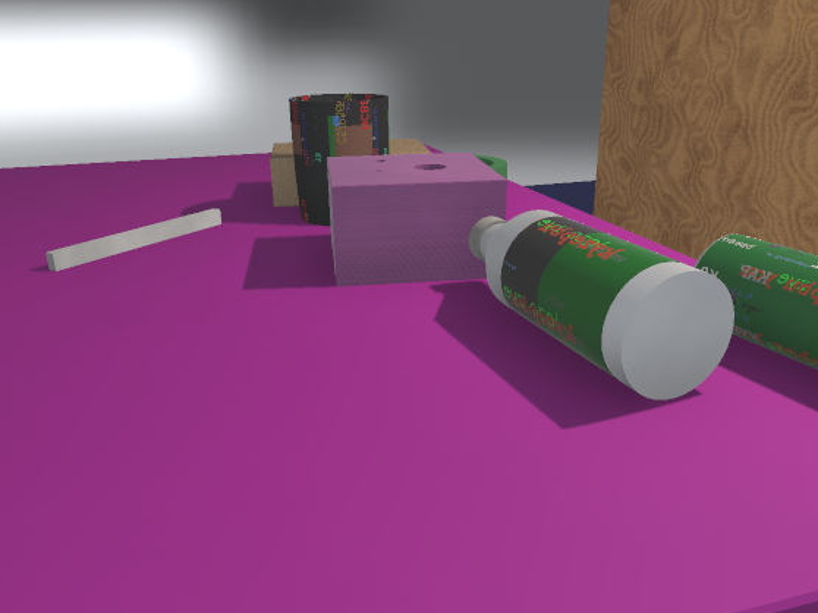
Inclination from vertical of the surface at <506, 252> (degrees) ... 25
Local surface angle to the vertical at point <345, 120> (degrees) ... 0
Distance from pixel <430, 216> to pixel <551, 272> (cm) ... 14.0
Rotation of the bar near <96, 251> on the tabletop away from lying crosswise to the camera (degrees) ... 57
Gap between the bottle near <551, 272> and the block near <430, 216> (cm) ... 0.5
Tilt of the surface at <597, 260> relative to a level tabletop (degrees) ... 32
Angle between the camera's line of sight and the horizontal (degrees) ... 20
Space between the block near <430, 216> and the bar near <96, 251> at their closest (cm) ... 12.3
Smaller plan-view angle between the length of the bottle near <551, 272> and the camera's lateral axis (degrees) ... 69
